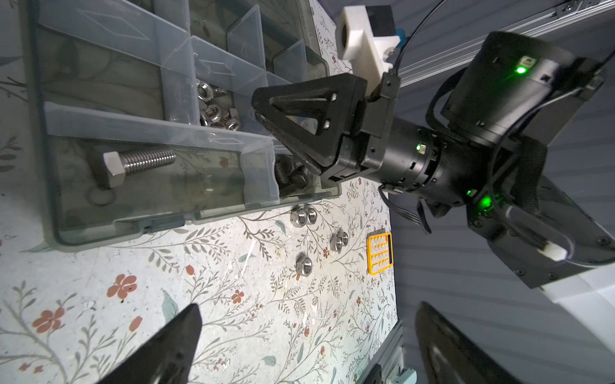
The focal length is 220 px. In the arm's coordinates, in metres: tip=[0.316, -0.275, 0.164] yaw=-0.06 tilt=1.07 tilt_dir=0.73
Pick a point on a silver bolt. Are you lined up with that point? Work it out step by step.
Silver bolt: at (112, 165)
Spot straight below the gripper: (165, 280)
Gap right in the image ≈ -0.052 m
Gap up in the image ≈ 0.076 m
Image right, in the arm's axes = (cos(yaw), sin(yaw)) = (cos(-0.06), sin(-0.06)) = (0.998, -0.060)
Image up, in the arm's axes = (-sin(yaw), cos(yaw)) = (0.060, 0.998)
Move = gap right × image right + gap up × image up = -0.052 × (0.998, -0.060) + 0.076 × (0.060, 0.998) = (-0.047, 0.079) m
Goal = tip + move = (0.316, -0.275) + (-0.047, 0.079) = (0.269, -0.196) m
Distance to move = √((-0.047)² + 0.079²) = 0.092 m
Lined up (within 0.02 m)? 0.092 ≥ 0.02, so no
